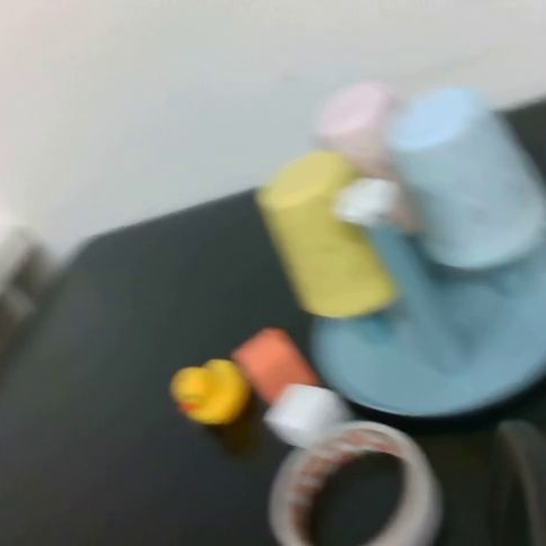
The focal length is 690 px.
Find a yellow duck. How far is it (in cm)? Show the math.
Position in the image: (209, 393)
Opposite edges: (178, 404), (247, 383)
Size in the image = sqrt((247 - 178)**2 + (404 - 383)**2) = 72 px
Physical size ~ 4.8 cm
Distance = focal length * physical size / size in the image = 690 * 4.8 / 72 = 46.0 cm
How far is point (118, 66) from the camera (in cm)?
64.1
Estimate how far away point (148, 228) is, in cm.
74.8
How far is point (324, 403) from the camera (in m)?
0.390
